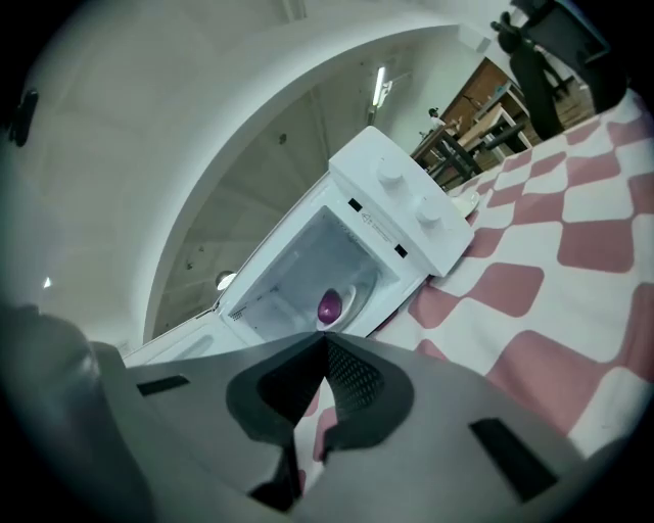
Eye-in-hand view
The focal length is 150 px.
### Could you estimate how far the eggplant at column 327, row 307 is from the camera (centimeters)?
Around 29.5 centimeters.

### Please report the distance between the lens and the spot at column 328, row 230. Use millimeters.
Looks like 485 millimeters.

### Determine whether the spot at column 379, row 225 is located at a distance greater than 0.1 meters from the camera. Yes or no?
Yes

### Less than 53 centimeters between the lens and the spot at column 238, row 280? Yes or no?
Yes

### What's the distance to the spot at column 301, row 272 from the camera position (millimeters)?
The depth is 505 millimeters.

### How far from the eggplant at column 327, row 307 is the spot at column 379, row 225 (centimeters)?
About 18.2 centimeters, straight-line.

